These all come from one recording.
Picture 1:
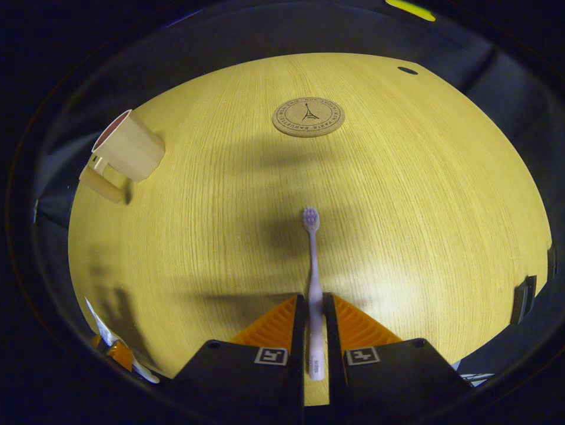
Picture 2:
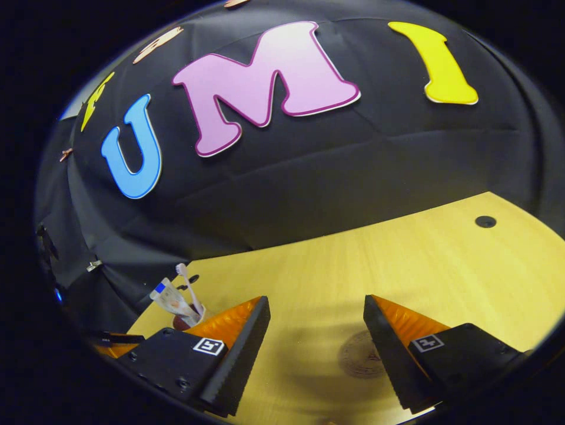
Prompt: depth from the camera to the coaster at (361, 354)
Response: Approximately 15.3 cm.

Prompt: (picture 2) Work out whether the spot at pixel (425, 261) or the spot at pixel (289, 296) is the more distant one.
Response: The spot at pixel (289, 296), by depth.

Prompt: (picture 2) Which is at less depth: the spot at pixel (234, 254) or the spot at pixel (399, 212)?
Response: The closer one is the spot at pixel (399, 212).

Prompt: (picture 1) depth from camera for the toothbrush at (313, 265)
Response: About 14.5 cm from the camera.

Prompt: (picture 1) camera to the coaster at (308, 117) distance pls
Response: Depth: 21.0 cm.

